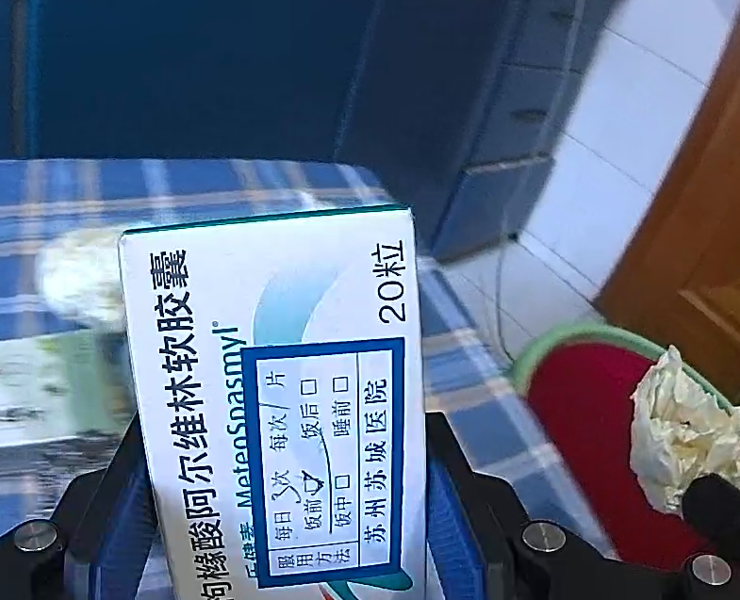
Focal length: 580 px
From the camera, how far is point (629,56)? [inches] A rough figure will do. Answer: 47
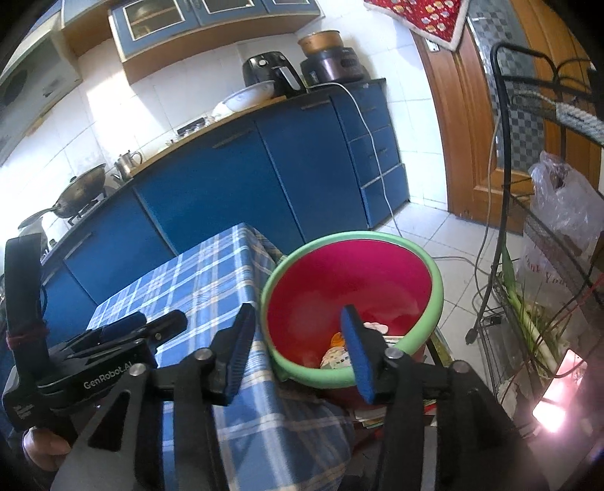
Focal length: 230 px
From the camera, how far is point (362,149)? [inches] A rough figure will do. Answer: 40
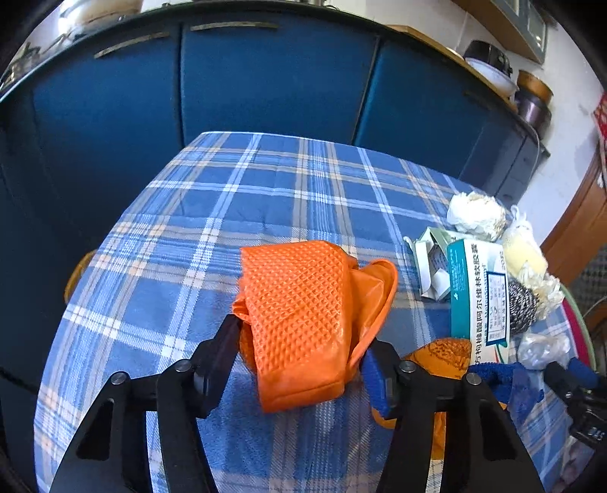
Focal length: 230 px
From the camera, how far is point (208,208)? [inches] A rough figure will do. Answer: 7
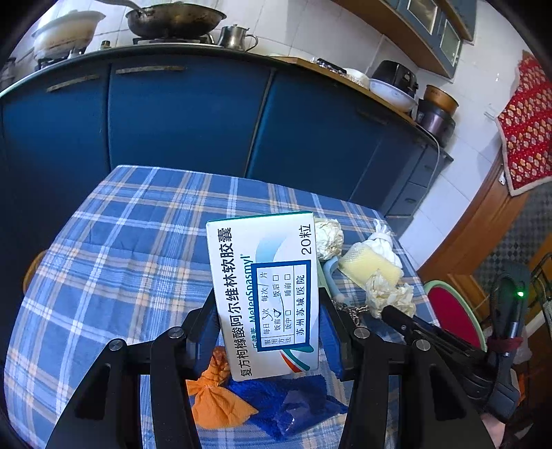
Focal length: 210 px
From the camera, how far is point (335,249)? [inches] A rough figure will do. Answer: 10
